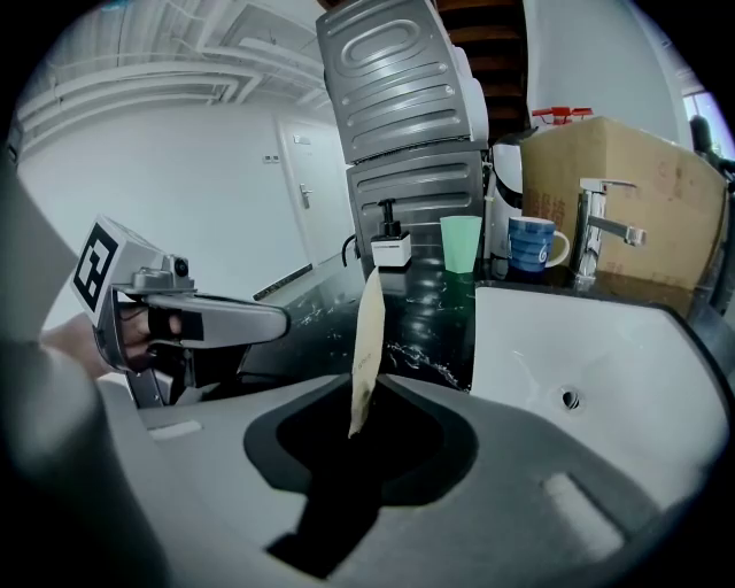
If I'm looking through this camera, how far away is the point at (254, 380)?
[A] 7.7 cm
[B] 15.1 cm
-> B
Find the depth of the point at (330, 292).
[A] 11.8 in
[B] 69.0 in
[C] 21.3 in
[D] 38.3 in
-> A
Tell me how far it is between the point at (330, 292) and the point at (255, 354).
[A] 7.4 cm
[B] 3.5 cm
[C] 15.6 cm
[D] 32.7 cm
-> C
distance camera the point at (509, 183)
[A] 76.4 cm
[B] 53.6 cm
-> A
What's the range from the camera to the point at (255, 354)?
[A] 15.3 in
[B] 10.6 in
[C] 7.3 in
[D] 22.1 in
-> C
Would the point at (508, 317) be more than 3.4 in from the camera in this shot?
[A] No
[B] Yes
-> B
